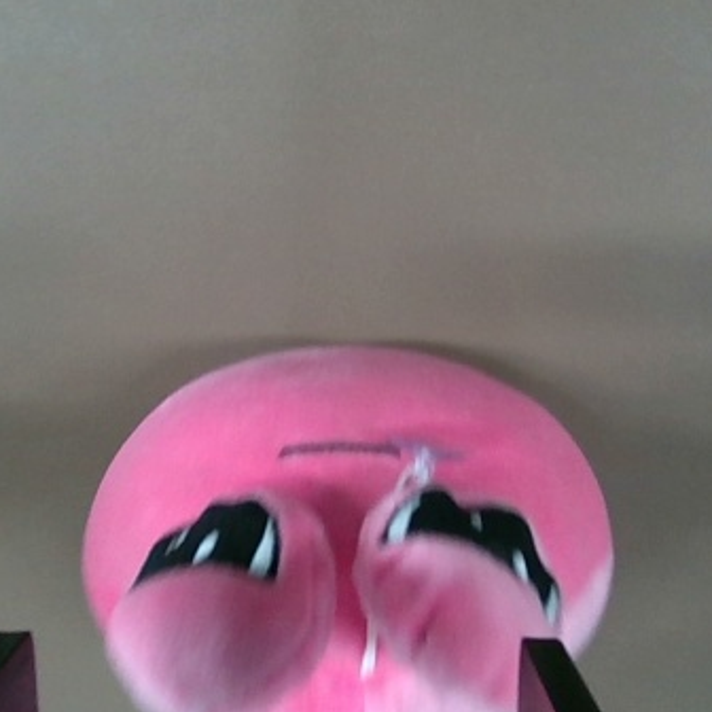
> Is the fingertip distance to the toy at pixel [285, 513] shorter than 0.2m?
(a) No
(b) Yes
(b) Yes
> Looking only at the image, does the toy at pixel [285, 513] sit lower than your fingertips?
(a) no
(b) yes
(a) no
